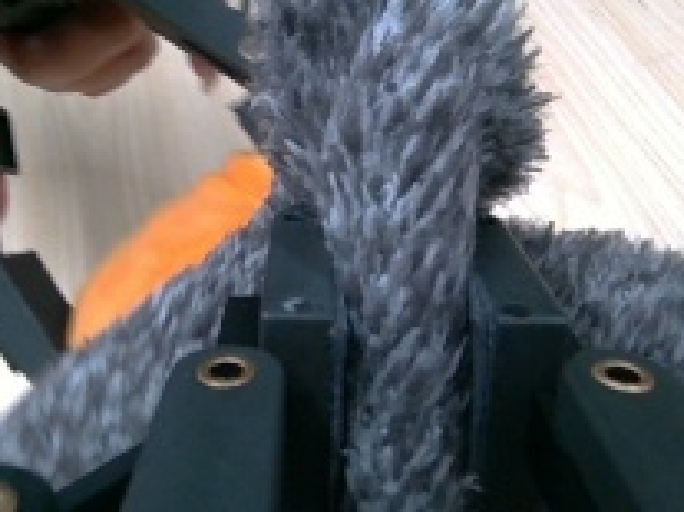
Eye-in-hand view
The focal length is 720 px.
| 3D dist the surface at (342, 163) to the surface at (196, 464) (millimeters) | 39 |
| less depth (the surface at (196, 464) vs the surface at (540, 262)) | surface at (196, 464) |
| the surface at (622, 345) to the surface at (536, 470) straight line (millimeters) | 27 |
